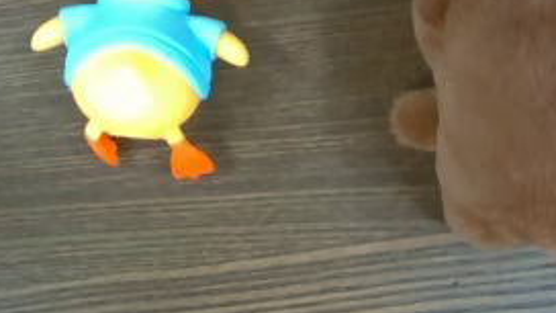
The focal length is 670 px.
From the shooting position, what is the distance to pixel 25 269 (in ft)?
0.85

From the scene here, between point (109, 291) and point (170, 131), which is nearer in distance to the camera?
point (170, 131)

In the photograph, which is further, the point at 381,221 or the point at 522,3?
the point at 381,221

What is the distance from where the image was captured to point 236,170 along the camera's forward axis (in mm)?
267

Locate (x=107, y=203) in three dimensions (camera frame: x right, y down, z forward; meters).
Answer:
(-0.069, 0.019, 0.262)

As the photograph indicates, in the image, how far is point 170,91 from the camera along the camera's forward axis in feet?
0.73

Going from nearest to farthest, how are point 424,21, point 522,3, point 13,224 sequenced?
point 522,3 < point 424,21 < point 13,224

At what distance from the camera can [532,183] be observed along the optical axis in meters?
0.21

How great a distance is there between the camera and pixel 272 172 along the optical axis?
10.56 inches

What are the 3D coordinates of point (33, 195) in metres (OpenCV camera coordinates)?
(-0.100, 0.016, 0.260)

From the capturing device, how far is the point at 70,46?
229 mm

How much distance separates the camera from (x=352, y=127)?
27.1 cm

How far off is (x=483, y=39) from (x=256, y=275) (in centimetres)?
12.0

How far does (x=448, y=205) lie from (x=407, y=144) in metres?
0.03

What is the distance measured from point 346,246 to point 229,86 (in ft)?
0.25

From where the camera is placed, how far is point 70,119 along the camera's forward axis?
26.2cm

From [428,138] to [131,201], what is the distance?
0.12m

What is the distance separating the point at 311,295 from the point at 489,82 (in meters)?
0.11

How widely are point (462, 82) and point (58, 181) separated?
0.507 ft

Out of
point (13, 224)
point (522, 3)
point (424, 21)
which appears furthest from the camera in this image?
point (13, 224)

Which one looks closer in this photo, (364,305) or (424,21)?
(424,21)

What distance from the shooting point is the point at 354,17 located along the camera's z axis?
0.27 m

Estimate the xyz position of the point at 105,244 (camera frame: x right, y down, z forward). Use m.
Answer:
(-0.070, 0.036, 0.262)
